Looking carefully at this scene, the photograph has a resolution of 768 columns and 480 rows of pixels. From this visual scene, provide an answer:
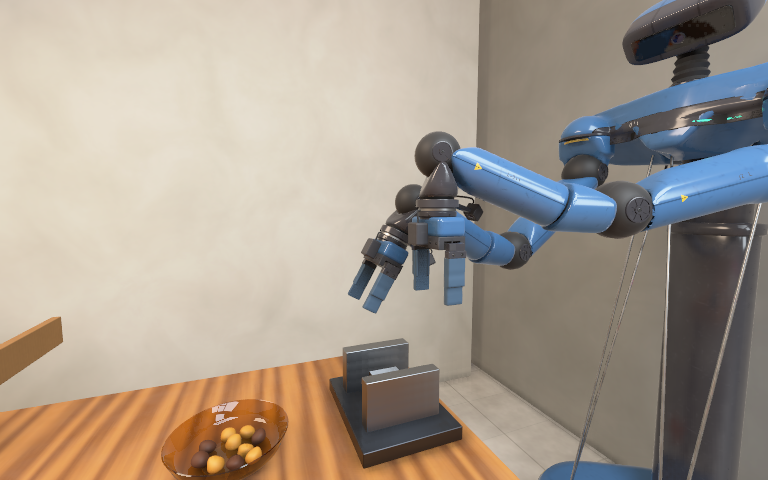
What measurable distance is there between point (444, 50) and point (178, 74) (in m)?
1.426

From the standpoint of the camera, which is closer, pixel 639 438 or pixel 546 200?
pixel 546 200

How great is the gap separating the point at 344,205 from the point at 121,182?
1006mm

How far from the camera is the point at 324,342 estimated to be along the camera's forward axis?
1.838 meters

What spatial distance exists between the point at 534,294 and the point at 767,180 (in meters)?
1.413

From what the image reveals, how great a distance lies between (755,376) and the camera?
103.6 cm

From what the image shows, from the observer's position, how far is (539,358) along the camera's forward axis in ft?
6.012

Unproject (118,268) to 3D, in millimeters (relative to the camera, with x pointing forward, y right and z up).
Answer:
(1464, -1181, -127)

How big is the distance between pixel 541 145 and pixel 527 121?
185 mm

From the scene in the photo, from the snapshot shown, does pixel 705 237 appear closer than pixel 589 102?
Yes

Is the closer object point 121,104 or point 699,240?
point 699,240

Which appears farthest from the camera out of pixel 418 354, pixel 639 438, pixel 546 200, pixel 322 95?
pixel 418 354

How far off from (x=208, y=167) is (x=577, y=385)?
6.808 feet

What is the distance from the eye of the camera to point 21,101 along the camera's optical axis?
1304mm

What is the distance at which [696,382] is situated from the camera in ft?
2.781

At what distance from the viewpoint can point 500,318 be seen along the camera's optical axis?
6.944ft

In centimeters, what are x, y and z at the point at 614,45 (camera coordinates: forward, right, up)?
(140.3, 98.2, 82.9)

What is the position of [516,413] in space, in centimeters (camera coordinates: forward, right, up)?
(181.6, 73.1, -95.8)

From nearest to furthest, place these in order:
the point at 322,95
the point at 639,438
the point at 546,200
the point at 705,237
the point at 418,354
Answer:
the point at 546,200
the point at 705,237
the point at 639,438
the point at 322,95
the point at 418,354

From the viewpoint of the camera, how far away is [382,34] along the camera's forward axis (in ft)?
5.957

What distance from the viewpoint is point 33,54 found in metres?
1.305

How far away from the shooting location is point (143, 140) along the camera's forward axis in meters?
1.459

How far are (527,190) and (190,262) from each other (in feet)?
5.135
